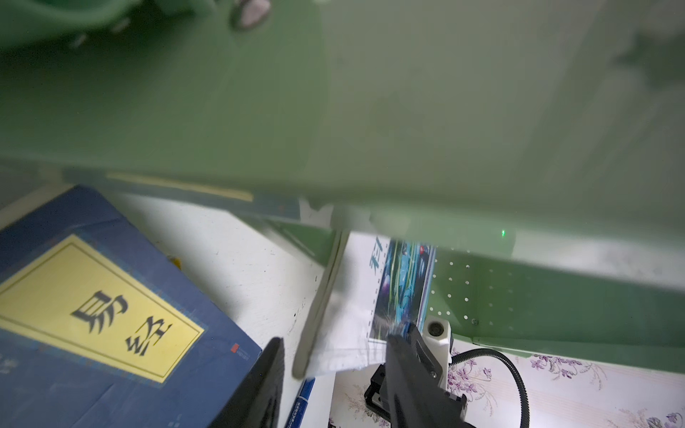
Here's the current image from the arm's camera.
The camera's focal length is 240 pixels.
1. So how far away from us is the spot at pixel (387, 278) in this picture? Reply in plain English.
In camera coordinates, the spot at pixel (387, 278) has a depth of 17 cm.
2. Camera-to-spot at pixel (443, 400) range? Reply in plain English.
From the lens, the spot at pixel (443, 400) is about 6 cm away.
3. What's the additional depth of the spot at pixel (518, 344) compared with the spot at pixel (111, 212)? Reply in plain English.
How much farther the spot at pixel (518, 344) is than the spot at pixel (111, 212) from the camera: 16 cm.
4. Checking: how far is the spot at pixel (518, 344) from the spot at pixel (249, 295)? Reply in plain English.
As the crow flies, the spot at pixel (518, 344) to the spot at pixel (249, 295) is 29 cm.
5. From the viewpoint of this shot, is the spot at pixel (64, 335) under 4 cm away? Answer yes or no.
no
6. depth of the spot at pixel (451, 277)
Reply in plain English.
Relative to the camera, the spot at pixel (451, 277) sits at a depth of 48 cm.
